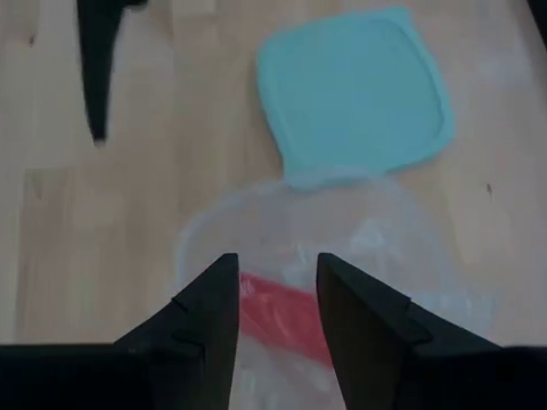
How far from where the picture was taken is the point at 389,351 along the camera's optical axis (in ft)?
0.215

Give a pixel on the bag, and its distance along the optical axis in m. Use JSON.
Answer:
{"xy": [332, 244], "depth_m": 0.301}

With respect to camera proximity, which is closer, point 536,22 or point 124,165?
point 124,165

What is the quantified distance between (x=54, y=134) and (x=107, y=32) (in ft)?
0.785

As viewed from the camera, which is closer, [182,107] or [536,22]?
[182,107]

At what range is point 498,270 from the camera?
0.303 meters

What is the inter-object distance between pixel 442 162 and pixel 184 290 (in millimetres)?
304

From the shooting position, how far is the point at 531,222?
317 millimetres

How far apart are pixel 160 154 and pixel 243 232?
100 millimetres

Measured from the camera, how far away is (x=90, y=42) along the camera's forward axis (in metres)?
0.116

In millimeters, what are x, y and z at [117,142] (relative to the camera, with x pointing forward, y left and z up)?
(314, 137, 55)

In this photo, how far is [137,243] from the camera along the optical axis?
0.952 feet

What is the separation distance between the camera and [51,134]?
1.026 feet

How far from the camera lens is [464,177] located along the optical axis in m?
0.325

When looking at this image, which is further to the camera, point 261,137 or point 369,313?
point 261,137

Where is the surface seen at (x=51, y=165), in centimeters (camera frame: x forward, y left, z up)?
(30.4, 19.2, 3.4)

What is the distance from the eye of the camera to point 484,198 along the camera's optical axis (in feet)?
1.052
